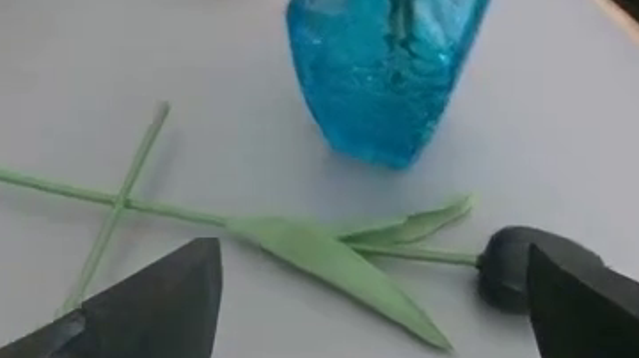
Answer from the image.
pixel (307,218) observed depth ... 0.26m.
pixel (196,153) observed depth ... 0.28m.
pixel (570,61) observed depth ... 0.31m.
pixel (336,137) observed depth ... 0.26m.
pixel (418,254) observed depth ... 0.24m.
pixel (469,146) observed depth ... 0.28m.
